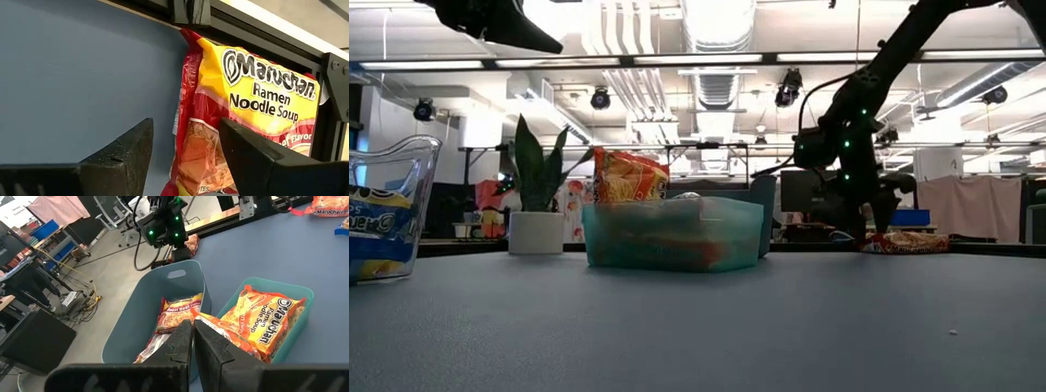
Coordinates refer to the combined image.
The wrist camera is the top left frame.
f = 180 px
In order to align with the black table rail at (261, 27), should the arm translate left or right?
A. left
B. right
B.
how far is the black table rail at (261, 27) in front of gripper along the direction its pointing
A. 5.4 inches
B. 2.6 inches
B.
